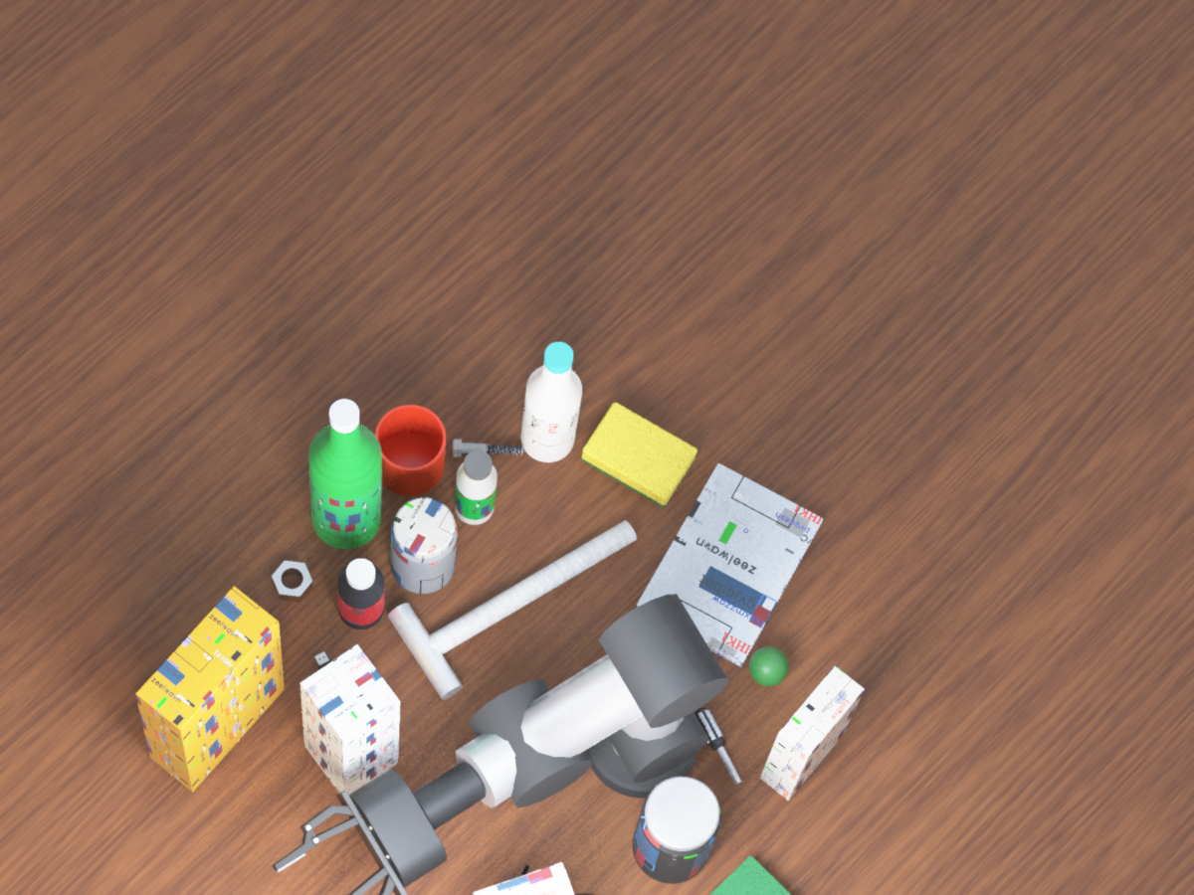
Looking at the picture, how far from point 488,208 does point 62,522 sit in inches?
23.87

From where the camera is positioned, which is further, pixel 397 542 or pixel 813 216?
pixel 813 216

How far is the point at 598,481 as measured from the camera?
139.17 inches

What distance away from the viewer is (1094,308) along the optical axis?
3.65 meters

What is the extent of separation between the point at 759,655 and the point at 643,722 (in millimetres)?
240

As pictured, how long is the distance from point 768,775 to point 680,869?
0.16 m

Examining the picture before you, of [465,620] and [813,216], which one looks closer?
[465,620]

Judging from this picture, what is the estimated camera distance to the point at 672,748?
328.1 cm

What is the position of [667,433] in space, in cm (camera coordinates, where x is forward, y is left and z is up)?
(353.0, -7.8, 1.6)

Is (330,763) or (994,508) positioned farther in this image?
(994,508)

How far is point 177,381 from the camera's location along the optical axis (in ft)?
11.63

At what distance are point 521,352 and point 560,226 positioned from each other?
165 millimetres

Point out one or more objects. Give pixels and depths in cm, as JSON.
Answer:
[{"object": "bottle", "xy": [360, 595], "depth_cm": 336.8}, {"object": "mug", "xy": [411, 449], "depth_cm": 353.0}]

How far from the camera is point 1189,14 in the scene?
149.87 inches

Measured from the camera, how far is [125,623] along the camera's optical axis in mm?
3438

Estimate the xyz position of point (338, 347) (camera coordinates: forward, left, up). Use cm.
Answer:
(357.4, 29.0, 11.2)

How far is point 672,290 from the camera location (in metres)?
3.63

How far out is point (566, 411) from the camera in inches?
134.32
